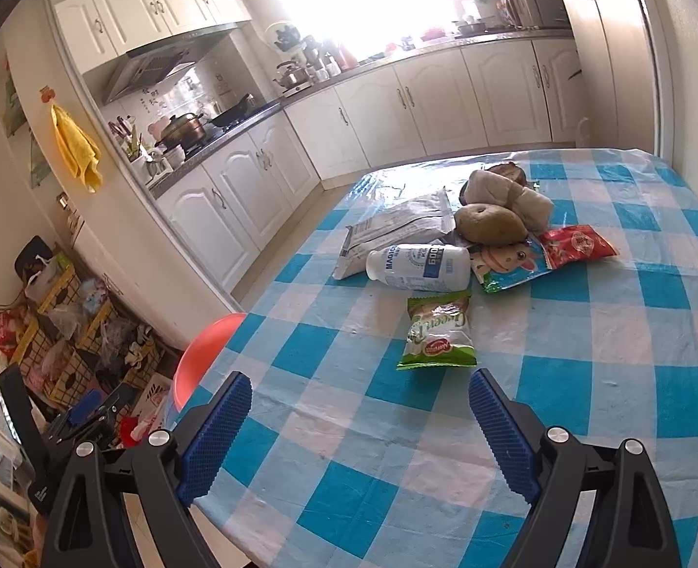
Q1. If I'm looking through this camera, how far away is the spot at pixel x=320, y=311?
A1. Depth: 319 mm.

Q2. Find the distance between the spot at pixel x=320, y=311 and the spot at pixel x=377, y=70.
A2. My estimate is 1708 mm.

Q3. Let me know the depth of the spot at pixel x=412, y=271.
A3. The depth is 258 mm.

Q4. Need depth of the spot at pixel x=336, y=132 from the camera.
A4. The depth is 1844 mm.

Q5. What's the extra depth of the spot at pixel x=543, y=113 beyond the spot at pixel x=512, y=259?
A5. The spot at pixel x=543, y=113 is farther by 979 mm.

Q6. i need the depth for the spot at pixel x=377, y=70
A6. The spot at pixel x=377, y=70 sits about 1435 mm away.

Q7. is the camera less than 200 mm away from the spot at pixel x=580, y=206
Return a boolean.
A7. False

